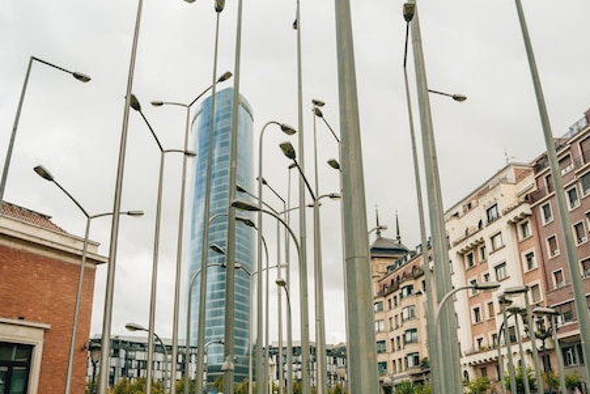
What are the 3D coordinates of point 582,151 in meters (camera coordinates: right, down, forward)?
(24.50, -3.90, 43.39)

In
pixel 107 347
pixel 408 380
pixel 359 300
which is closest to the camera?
pixel 359 300

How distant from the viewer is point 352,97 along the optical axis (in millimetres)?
6855

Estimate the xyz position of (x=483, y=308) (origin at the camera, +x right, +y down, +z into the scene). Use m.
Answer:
(19.68, 11.60, 53.76)

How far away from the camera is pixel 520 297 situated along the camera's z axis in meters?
48.8

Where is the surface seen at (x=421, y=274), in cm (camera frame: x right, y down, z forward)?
(1616, 981, 6593)

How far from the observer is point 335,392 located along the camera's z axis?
76983mm

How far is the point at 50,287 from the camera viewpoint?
2823 cm

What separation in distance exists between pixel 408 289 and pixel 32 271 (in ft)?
169

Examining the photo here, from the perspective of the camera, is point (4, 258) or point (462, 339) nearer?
point (4, 258)

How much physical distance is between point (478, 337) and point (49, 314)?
140ft

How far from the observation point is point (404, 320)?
6925 cm

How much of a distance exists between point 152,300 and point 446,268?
954 centimetres

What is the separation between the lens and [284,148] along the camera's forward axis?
11.9 m

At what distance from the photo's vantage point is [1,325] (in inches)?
1002

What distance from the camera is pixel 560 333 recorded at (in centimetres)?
4292

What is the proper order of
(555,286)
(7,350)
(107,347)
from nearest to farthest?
(107,347)
(7,350)
(555,286)

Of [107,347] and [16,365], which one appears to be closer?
[107,347]

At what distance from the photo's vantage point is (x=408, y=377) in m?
65.8

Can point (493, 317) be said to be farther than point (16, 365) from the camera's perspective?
Yes

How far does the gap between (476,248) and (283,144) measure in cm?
5026

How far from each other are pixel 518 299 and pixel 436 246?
37052 millimetres

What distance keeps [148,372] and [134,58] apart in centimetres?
929
